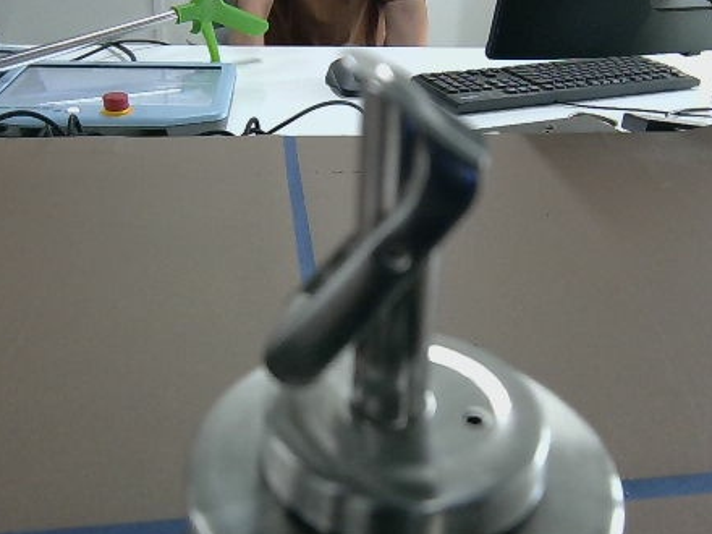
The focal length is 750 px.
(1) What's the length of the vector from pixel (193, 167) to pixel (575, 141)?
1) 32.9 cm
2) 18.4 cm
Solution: 1
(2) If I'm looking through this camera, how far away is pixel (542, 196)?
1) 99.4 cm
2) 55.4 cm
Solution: 2
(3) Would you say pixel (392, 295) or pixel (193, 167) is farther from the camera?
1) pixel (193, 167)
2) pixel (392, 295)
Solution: 1
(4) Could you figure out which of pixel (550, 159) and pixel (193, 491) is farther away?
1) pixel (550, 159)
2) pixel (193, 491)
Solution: 1
